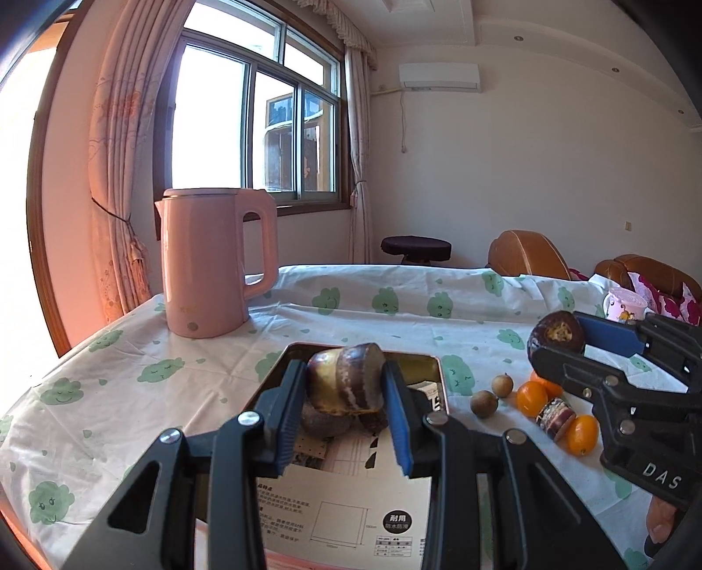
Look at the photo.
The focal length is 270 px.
Give the 3D distance separating the short purple-banded slice located at [556, 417] and the printed paper sheet located at [347, 509]. Measure in centimeters. 19.4 cm.
What's the depth of the short purple-banded slice located at [556, 417] in this frame in centimeters? 16.7 cm.
Which is the more distant of the printed paper sheet located at [347, 509] and the pink kettle located at [215, 272]? The pink kettle.
Is pixel [504, 163] nearer the camera than pixel [223, 272], or is it the reverse? Pixel [223, 272].
What's the distance from my viewpoint to pixel [179, 269] in centimeters? 32.1 cm.
Please identify which of pixel [254, 230] and pixel [349, 131] is nearest the camera. Pixel [254, 230].
How far does the camera sit from pixel [521, 181] in centimeters? 186.9 cm.
Give the depth of pixel [538, 259] relative to the camera. Measure in centimeters. 111.5 cm.
